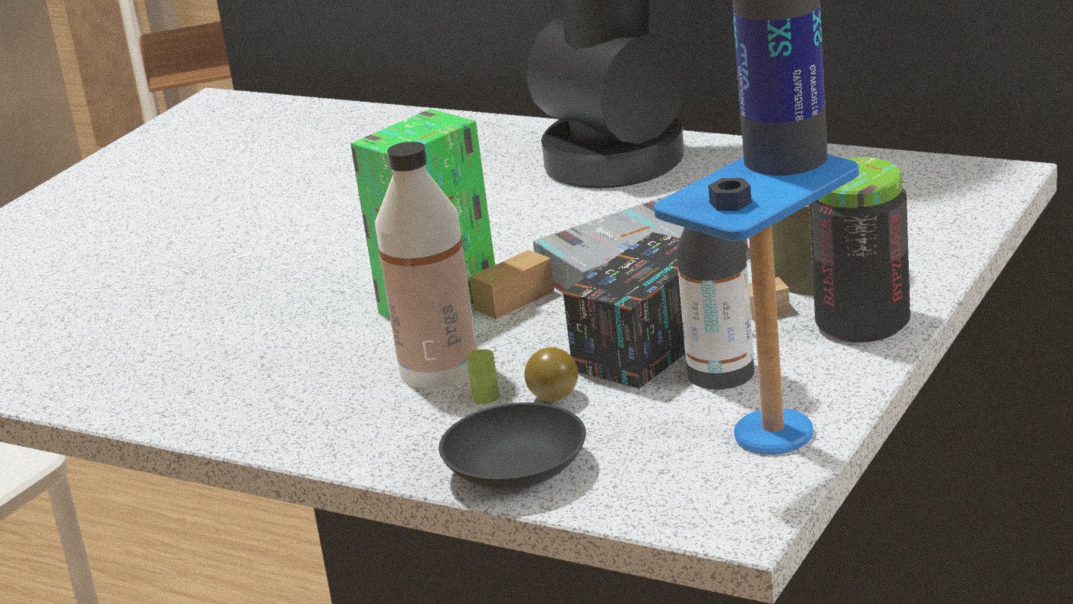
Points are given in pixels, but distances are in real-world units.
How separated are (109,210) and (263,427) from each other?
21.17 inches

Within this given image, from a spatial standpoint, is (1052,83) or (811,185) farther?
(1052,83)

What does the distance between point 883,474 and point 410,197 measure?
33.82 inches

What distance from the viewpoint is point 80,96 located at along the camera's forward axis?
5221 millimetres

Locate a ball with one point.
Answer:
(551, 374)

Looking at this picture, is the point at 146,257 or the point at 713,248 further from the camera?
the point at 146,257

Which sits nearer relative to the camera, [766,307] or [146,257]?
[766,307]

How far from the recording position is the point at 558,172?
193.9 centimetres

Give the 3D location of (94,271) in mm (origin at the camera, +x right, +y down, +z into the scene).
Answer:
(-424, -29, 1879)

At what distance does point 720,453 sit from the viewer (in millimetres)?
1451

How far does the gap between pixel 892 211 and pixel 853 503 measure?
0.759 meters

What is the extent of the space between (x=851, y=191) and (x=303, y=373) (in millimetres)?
478

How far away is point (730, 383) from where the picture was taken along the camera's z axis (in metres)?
1.535

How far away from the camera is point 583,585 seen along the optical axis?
2.483 meters

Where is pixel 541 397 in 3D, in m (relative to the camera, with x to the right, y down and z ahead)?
(0.004, 0.075, 1.536)

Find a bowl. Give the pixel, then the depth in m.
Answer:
(513,444), 1.488 m

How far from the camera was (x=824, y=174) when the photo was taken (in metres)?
1.378

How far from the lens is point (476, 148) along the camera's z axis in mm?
1678

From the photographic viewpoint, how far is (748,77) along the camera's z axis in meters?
1.364
